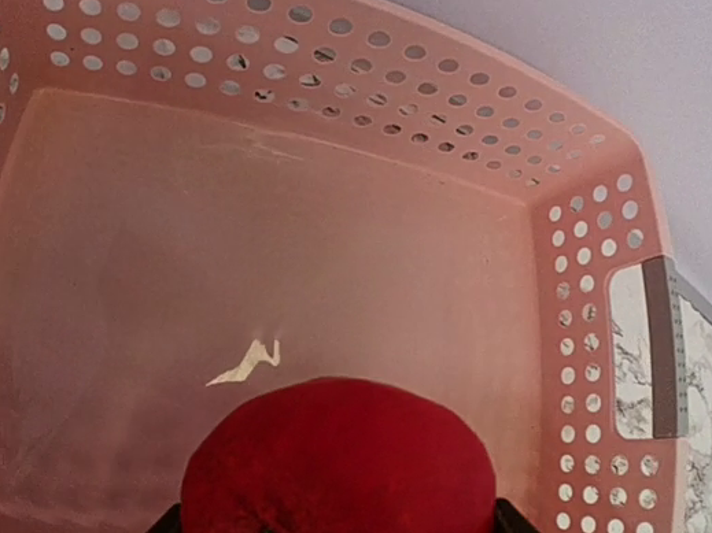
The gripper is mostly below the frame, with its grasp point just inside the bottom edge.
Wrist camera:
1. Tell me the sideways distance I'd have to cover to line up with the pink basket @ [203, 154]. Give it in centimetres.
Just about 5.8 centimeters to the left.
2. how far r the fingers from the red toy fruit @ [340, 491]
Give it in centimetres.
Close to 3.0 centimeters.
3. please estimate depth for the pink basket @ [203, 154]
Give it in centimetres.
I'd estimate 18.8 centimeters.
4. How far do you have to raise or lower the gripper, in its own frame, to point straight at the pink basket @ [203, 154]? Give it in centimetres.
Go 6.2 centimeters up.
